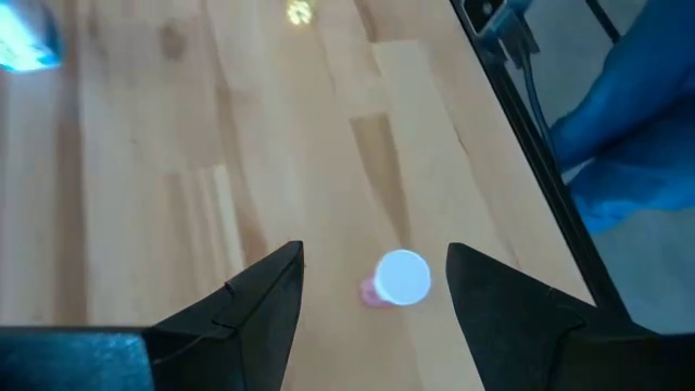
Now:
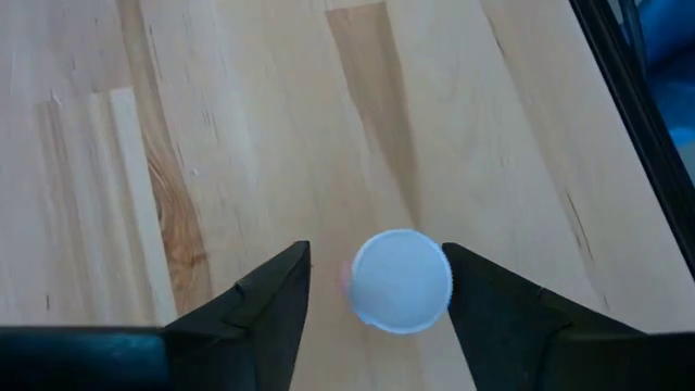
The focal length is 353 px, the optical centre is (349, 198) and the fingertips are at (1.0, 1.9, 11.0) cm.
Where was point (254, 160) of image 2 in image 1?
[302, 213]
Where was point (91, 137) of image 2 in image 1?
[199, 197]
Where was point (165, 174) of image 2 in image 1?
[247, 223]
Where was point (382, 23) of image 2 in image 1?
[386, 128]
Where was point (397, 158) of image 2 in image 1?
[395, 212]
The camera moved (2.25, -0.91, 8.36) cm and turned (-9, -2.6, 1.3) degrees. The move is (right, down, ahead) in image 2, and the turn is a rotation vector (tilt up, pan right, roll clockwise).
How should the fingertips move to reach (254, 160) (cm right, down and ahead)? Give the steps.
Same point in image 1: (302, 213)
Lens distortion: small
Corrected for the turn = (302, 213) rotated by (9, 2.6, -1.3) degrees = (318, 158)
Shift in x = 318 - 254 = 64 px
Pixels from centre = 318 - 349 = -31 px
Depth = (focal length * move right - pixels from centre * move ahead) / shift = (353 * 2.25 - (-31) * 8.36) / 64 = (794.25 - (-259.16)) / 64 = 1053.41 / 64 = 16.5 cm
Right of the camera = (x - centre x) * depth / focal length = (254 - 349) * 16.5 / 353 = -4.4 cm
Down from the camera = (y - centre y) * depth / focal length = (160 - 198) * 16.5 / 353 = -1.8 cm
Offset = (right, down, depth) - fingertips = (-4.4, -1.8, 16.5) - (1.0, 1.9, 11.0) = (-5.4, -3.7, 5.5) cm
Would the fingertips close on that exact spot? no
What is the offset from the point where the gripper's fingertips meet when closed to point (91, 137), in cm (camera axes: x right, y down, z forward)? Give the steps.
Same point in image 1: (199, 197)
Lens distortion: small
Corrected for the turn = (199, 197) rotated by (9, 2.6, -1.3) degrees = (215, 145)
Shift in x = 215 - 91 = 124 px
Pixels from centre = 215 - 349 = -134 px
Depth = (focal length * move right - pixels from centre * move ahead) / shift = (353 * 2.25 - (-134) * 8.36) / 124 = (794.25 - (-1120.24)) / 124 = 1914.49 / 124 = 15.4 cm
Right of the camera = (x - centre x) * depth / focal length = (91 - 349) * 15.4 / 353 = -11.3 cm
Down from the camera = (y - centre y) * depth / focal length = (137 - 198) * 15.4 / 353 = -2.7 cm
Offset = (right, down, depth) - fingertips = (-11.3, -2.7, 15.4) - (1.0, 1.9, 11.0) = (-12.3, -4.6, 4.4) cm
Would the fingertips close on that exact spot? no
